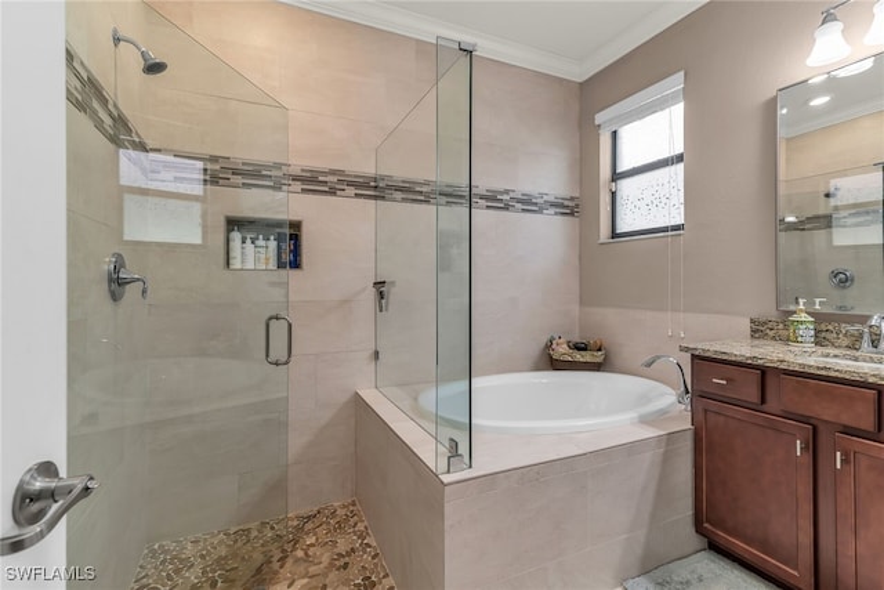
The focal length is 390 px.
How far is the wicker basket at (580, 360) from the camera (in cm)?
271.3
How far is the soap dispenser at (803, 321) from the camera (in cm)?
169.1
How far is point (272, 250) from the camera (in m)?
1.960
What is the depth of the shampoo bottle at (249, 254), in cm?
186.3
